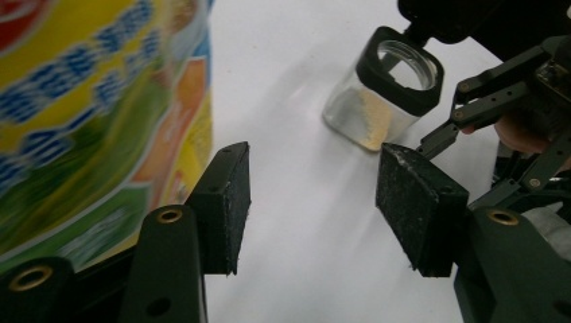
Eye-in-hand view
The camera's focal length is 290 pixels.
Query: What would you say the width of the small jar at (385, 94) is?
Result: 6.9cm
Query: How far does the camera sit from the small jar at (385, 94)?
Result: 23.4cm
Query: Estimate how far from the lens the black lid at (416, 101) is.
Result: 22.8cm
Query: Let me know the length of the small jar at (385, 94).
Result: 10.2cm
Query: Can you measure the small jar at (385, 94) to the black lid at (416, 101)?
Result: 2.4cm
